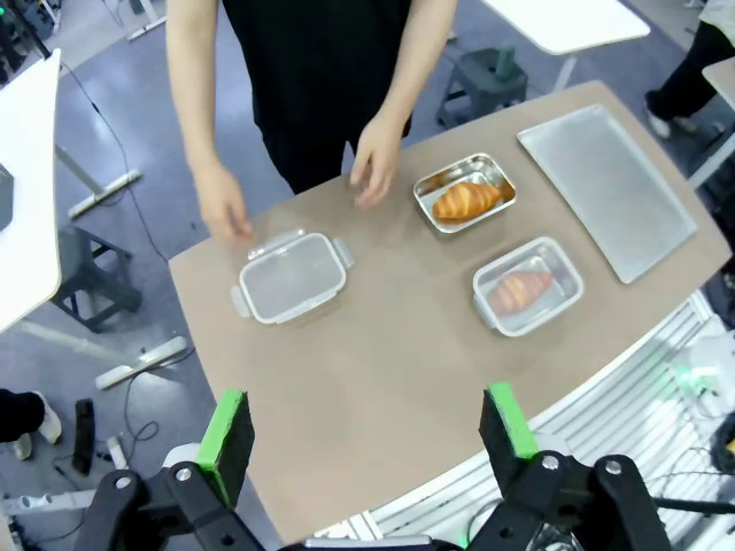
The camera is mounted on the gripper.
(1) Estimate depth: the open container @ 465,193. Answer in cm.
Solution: 76.7
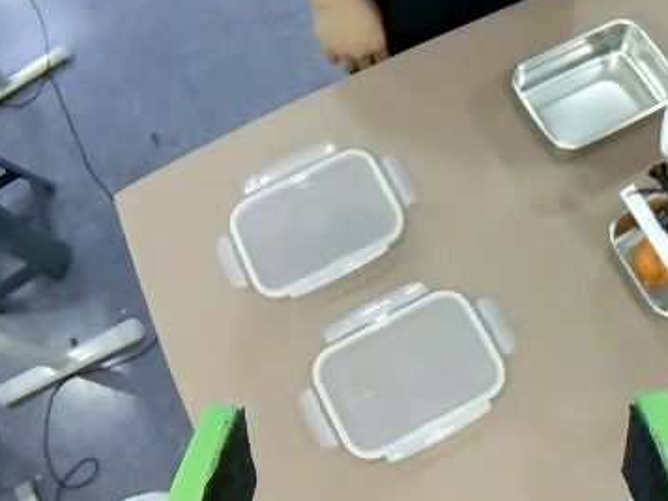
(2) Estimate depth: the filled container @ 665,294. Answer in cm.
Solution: 68.3
